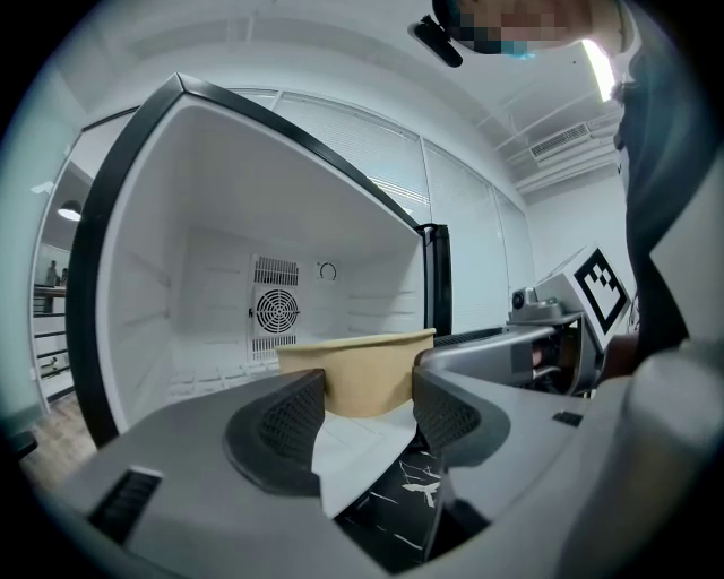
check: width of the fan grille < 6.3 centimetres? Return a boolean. False
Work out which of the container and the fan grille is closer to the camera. Between the container and the fan grille, the one that comes first in depth is the container.
